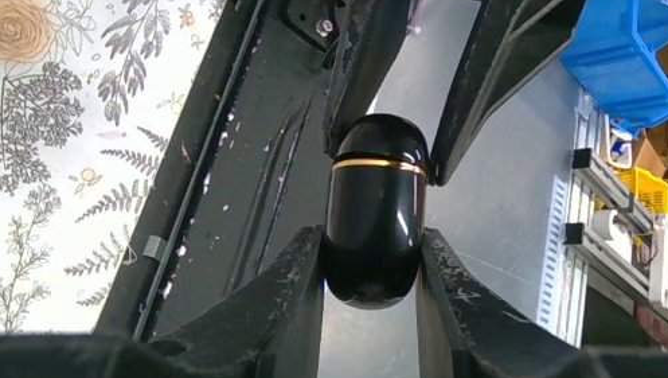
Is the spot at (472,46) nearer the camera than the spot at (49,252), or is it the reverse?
spot at (472,46)
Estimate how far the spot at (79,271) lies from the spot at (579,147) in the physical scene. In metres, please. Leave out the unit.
0.686
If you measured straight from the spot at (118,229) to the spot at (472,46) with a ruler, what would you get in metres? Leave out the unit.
0.285
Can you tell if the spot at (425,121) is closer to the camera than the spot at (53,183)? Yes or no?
no
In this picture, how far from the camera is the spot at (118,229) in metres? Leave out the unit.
0.360
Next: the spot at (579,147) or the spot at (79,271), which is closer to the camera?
spot at (79,271)
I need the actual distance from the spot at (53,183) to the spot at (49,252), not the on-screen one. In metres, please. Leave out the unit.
0.038
